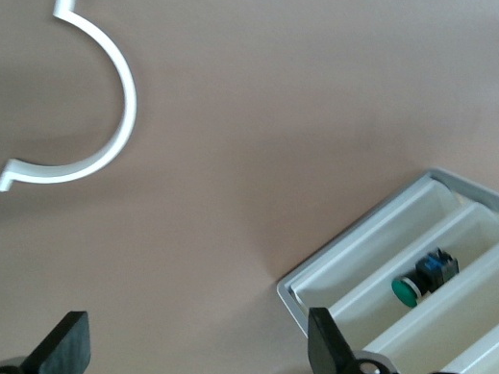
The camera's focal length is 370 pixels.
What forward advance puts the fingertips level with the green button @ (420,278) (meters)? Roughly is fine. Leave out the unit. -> 0.28
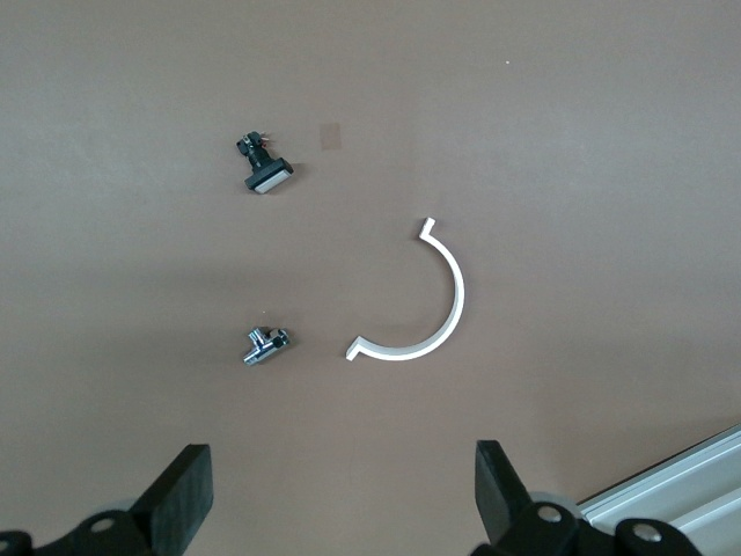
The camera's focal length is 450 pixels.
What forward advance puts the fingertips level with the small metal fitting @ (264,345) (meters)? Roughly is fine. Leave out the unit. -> 0.37
